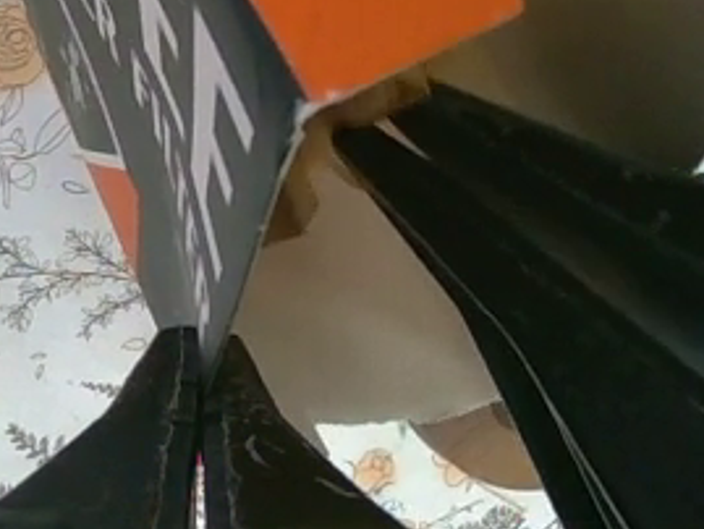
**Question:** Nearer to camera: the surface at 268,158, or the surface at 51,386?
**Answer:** The surface at 268,158.

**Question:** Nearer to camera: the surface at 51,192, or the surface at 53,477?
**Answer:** The surface at 53,477.

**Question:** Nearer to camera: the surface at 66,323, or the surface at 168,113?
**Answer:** The surface at 168,113.

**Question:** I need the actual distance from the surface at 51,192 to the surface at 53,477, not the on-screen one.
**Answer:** 10 inches.

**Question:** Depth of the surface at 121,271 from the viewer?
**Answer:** 14 inches.

